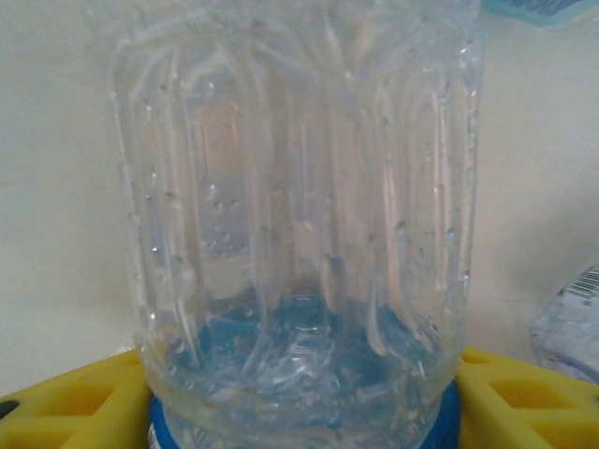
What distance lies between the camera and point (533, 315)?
0.420 feet

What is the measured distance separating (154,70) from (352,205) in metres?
0.07

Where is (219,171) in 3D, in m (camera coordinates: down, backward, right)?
(-0.014, -0.101, -0.022)

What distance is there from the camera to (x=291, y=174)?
0.10 m

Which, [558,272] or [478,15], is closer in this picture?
[478,15]

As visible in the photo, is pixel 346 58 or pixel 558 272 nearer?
pixel 346 58

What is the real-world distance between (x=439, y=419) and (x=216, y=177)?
0.08 m

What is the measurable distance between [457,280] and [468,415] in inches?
2.32

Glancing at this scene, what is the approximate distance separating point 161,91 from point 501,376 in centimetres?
10.5

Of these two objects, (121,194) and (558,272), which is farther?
(558,272)

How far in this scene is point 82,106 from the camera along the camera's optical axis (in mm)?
97

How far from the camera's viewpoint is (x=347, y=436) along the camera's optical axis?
0.06 metres

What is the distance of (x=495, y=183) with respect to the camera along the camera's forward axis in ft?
0.38

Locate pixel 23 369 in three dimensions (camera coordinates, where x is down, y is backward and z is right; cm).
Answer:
(4.4, -11.0, -8.3)

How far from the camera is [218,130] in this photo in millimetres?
100

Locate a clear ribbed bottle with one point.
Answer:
[299,187]

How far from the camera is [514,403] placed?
0.07 metres

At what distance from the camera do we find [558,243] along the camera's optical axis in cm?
12.3
